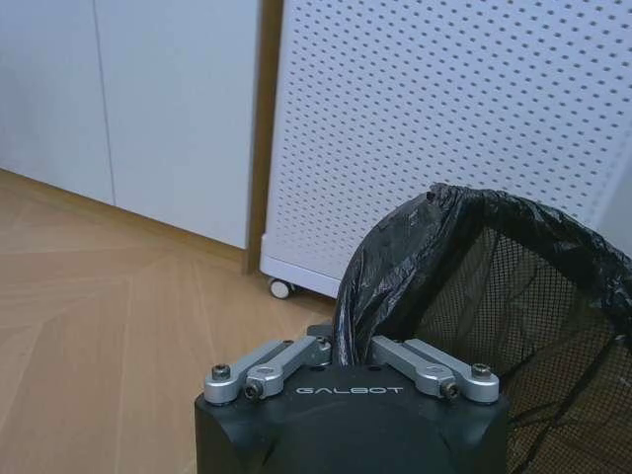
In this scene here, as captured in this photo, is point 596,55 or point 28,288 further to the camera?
point 28,288

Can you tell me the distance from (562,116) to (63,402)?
31.50 inches

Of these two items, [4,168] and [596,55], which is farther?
[4,168]

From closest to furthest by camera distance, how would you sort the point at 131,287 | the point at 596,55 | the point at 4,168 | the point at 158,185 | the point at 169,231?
1. the point at 596,55
2. the point at 131,287
3. the point at 158,185
4. the point at 169,231
5. the point at 4,168

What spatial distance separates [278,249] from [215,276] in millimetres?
194

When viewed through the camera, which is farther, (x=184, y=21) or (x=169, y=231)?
(x=169, y=231)

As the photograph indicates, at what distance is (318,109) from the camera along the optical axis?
0.66 meters

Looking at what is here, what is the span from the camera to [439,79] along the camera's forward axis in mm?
566

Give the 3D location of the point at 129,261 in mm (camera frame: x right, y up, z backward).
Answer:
(-437, -44, -900)

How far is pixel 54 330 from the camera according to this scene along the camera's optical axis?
0.67 meters

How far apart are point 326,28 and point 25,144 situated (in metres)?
0.92

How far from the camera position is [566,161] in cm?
54.0

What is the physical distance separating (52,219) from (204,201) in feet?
1.60

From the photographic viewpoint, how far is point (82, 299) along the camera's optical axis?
0.75 meters

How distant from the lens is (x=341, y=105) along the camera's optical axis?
0.64 m

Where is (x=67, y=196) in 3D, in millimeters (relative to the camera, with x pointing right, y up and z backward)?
(-710, 132, -1095)

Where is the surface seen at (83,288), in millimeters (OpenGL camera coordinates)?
(-477, -95, -785)

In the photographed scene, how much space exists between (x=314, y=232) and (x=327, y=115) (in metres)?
0.22

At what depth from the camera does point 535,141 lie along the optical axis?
54.7 centimetres

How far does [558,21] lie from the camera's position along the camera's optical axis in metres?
0.49

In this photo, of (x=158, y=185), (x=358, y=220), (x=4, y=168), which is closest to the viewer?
(x=358, y=220)

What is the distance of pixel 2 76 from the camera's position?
0.98 m

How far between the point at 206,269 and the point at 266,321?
0.23 meters
